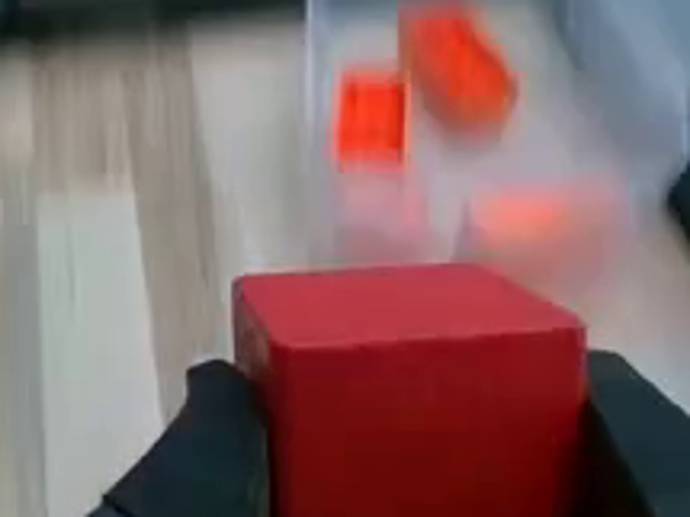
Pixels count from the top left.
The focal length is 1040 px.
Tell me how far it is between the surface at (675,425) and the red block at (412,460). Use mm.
22mm.
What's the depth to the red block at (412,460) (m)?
0.090m.
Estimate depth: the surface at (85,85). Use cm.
50.9cm.
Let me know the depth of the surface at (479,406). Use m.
0.091m.
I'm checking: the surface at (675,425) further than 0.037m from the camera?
Yes.
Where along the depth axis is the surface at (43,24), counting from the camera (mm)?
523mm.
